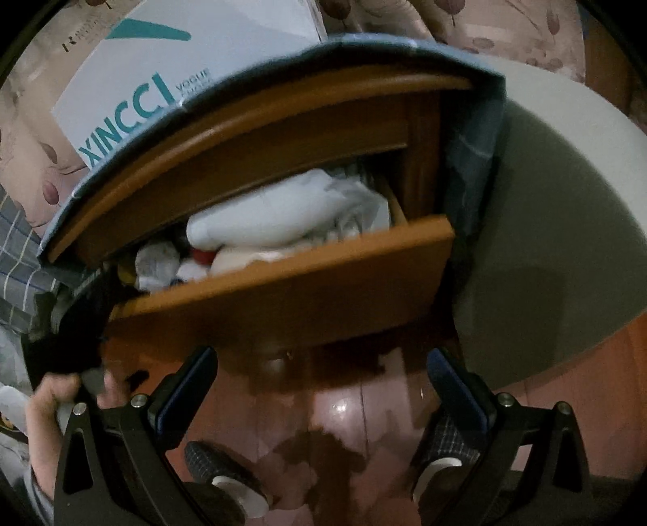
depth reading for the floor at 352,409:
17.6 inches
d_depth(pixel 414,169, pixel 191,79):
2.9 inches
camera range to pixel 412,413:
16.2 inches
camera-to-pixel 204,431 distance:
18.9 inches
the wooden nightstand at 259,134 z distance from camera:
6.4 inches
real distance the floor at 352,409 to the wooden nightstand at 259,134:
19.1 inches
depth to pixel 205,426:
19.2 inches
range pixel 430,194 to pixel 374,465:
18.8 inches
